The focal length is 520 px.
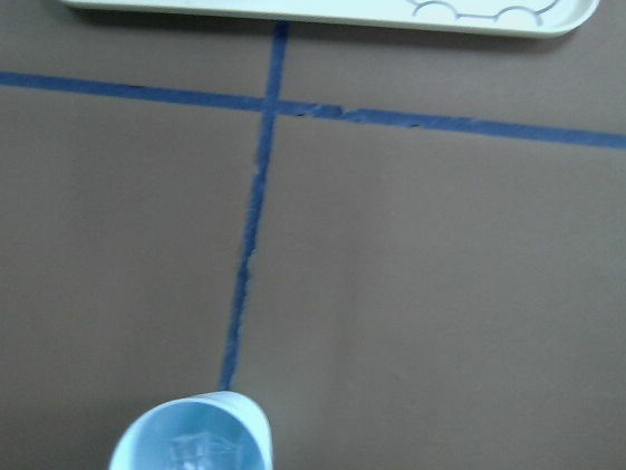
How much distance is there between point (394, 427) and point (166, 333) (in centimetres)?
15.6

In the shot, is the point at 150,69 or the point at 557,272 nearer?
the point at 557,272

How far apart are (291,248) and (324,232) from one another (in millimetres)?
23

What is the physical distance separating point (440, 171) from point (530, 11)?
0.411 ft

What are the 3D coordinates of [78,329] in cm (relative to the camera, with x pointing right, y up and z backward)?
(-15.3, -6.2, -33.4)

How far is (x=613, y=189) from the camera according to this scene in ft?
1.097

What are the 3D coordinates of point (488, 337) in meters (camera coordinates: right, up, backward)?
(0.110, -0.065, -0.326)

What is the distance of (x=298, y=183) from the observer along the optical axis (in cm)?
34.1

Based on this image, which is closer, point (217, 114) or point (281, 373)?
point (281, 373)

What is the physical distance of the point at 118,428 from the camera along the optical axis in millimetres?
325

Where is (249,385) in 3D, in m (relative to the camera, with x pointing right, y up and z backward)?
(-0.040, -0.096, -0.326)

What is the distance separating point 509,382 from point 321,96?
0.220 metres

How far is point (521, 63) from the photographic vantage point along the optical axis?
34.6 cm

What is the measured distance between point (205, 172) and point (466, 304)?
0.190 metres

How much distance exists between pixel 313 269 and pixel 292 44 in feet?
0.508

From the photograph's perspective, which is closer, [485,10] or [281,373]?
[281,373]

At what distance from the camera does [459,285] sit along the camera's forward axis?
12.99 inches

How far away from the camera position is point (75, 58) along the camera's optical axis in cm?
35.7

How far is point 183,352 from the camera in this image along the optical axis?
330 millimetres

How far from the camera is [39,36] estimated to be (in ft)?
1.183

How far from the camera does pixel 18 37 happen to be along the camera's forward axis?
1.185ft
